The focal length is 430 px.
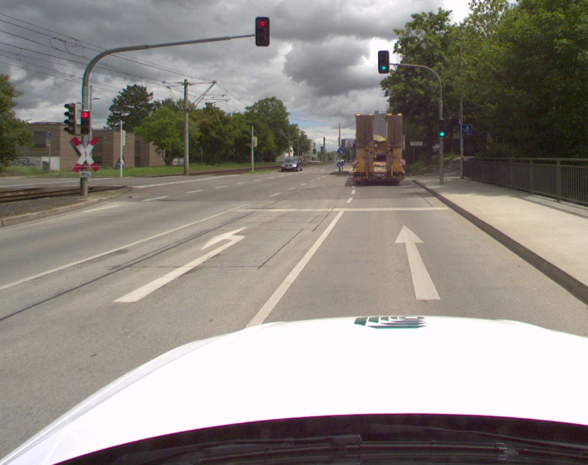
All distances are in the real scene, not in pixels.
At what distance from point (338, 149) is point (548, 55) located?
24.3 m

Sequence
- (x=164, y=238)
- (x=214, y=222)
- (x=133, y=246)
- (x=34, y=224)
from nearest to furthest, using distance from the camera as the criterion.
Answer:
(x=133, y=246) < (x=164, y=238) < (x=214, y=222) < (x=34, y=224)

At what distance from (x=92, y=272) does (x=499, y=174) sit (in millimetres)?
14708

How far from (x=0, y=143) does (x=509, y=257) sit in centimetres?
3834

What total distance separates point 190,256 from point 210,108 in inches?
2163

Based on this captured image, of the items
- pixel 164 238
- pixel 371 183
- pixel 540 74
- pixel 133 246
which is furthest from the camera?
pixel 371 183

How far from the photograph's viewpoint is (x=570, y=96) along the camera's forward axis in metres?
14.3

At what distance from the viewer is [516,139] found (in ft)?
58.8

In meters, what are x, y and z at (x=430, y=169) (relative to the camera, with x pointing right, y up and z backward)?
(10.62, 4.71, -31.76)

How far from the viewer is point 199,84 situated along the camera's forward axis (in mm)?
34687

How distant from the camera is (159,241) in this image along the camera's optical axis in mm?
8948

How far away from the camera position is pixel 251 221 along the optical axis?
36.2 ft

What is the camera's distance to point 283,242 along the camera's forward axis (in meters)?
8.16

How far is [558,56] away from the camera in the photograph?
13.1 m

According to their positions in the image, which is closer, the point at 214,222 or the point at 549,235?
the point at 549,235

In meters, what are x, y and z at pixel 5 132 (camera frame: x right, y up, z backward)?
(-20.39, 7.47, -35.40)

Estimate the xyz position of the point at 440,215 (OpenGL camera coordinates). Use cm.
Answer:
(370, 36, -1039)

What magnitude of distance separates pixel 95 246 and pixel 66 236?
63.7 inches

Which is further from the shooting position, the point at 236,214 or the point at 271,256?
the point at 236,214

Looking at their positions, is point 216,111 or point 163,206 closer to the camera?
point 163,206

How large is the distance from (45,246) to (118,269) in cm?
282

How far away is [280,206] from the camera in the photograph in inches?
542

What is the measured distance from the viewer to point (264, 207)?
45.1 ft
